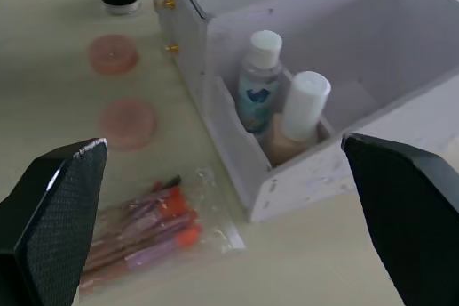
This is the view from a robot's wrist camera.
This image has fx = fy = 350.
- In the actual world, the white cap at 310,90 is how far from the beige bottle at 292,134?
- Approx. 0.038 metres
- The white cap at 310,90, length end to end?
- Approx. 0.048 metres
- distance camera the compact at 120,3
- Approx. 0.450 metres
